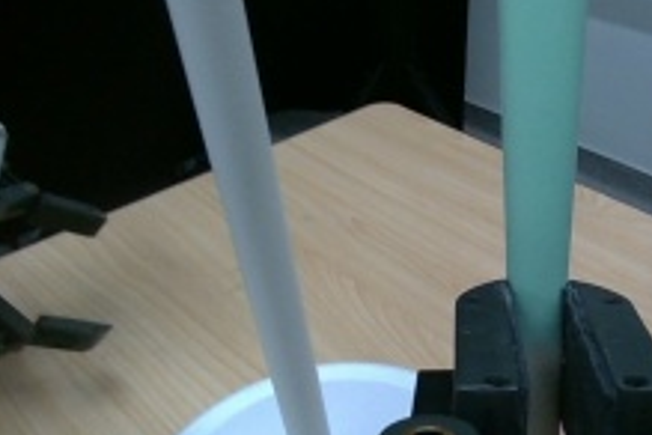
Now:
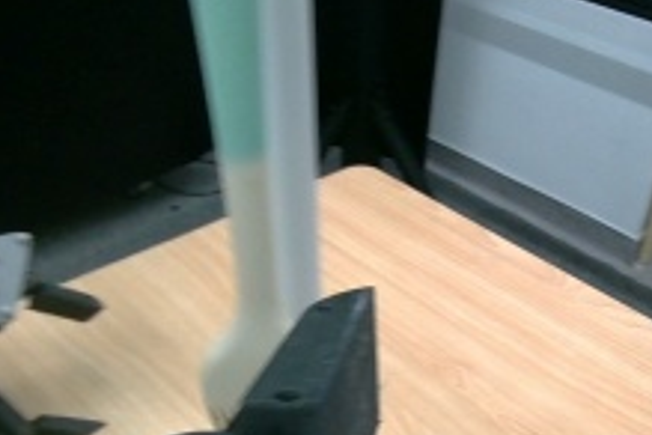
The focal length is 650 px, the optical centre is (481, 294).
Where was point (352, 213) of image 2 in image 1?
[372, 146]
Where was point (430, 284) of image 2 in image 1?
[451, 208]
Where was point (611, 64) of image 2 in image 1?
[651, 4]
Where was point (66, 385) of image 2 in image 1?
[82, 315]
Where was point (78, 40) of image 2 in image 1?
[117, 22]
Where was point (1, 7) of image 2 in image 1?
out of view
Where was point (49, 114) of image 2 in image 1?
[94, 98]
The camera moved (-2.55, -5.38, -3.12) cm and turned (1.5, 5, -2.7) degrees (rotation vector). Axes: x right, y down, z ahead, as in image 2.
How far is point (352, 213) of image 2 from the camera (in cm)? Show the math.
Same point in image 1: (372, 146)
Lens distortion: small
With the camera's turn undone = (372, 146) rotated by (-1.5, -5, 2.7) degrees = (320, 155)
Parallax in y = 155 − 213 = -58 px
Pixels from centre = 155 − 294 = -139 px
Depth = (focal length × move down − pixels from centre × move ahead) / parallax = (650 × (-5.38) − (-139) × (-3.12)) / (-58) = (-3497 − 433.68) / (-58) = -3930.68 / (-58) = 67.8 cm
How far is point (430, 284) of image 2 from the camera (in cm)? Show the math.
Same point in image 1: (451, 208)
Lens distortion: small
With the camera's turn undone = (451, 208) rotated by (-1.5, -5, 2.7) degrees = (398, 222)
Parallax in y = 222 − 284 = -62 px
Pixels from centre = 222 − 294 = -72 px
Depth = (focal length × move down − pixels from centre × move ahead) / parallax = (650 × (-5.38) − (-72) × (-3.12)) / (-62) = (-3497 − 224.64) / (-62) = -3721.64 / (-62) = 60.0 cm
